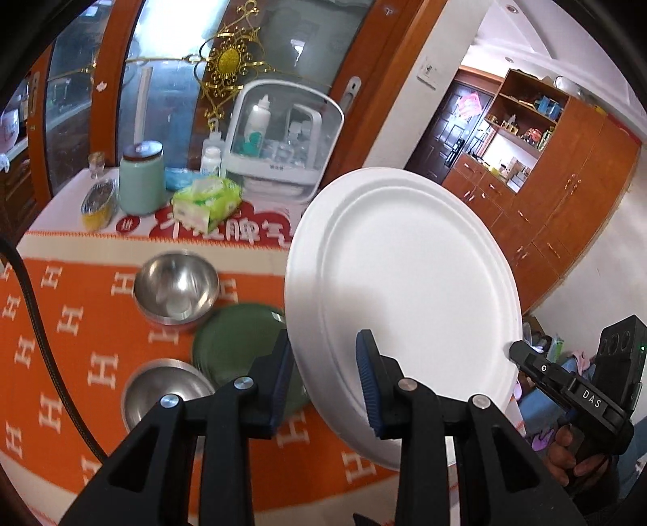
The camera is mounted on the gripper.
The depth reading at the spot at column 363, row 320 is 15 centimeters.
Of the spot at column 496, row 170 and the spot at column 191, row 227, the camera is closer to the spot at column 191, row 227.
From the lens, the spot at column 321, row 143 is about 54 centimeters away.
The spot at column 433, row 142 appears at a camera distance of 267 centimeters.
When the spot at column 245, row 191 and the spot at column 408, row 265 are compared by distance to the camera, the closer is the spot at column 408, row 265.
